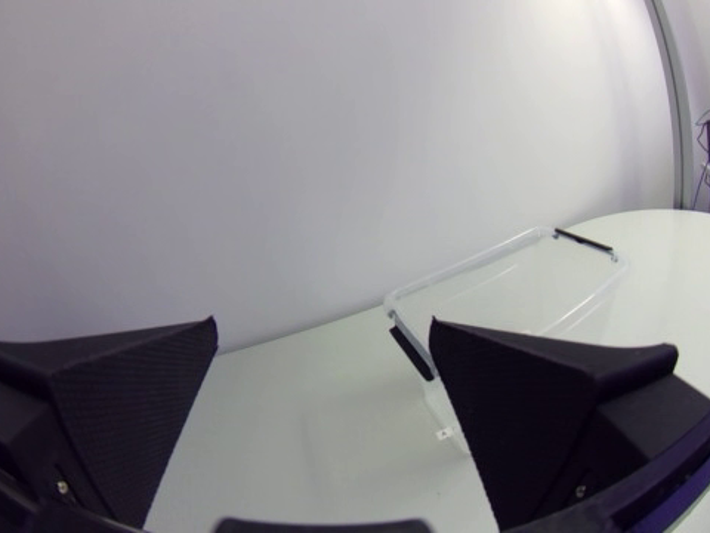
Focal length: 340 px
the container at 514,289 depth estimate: 47.4 cm
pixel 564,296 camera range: 45.1 cm
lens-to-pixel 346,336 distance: 67.1 cm
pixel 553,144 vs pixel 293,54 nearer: pixel 293,54
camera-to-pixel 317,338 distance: 69.4 cm
